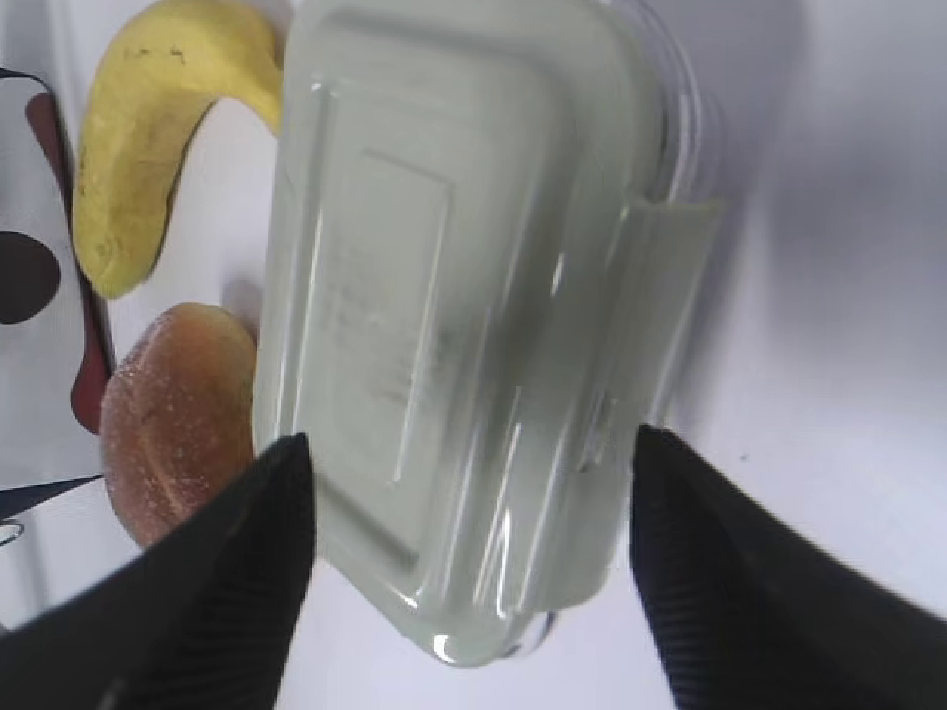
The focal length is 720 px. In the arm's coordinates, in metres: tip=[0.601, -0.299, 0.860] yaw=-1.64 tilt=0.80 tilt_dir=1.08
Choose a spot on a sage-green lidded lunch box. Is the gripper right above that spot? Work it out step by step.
Sage-green lidded lunch box: at (459, 298)
Going straight down, the gripper lands at: (546, 449)
Error right in the picture ≈ -0.018 m
Error up in the picture ≈ 0.028 m
Picture right, in the arm's axes = (cos(yaw), sin(yaw)) = (cos(-1.64), sin(-1.64)) = (-0.069, -0.998)
Picture up, in the arm's axes = (-sin(yaw), cos(yaw)) = (0.998, -0.069)
Move = error right × picture right + error up × picture up = -0.018 × (-0.069, -0.998) + 0.028 × (0.998, -0.069) = (0.029, 0.016) m
Goal = tip + move = (0.601, -0.299) + (0.029, 0.016) = (0.630, -0.283) m
Length of the move = √(0.029² + 0.016²) = 0.033 m
Lined up (within 0.02 m)? 0.033 ≥ 0.02, so no
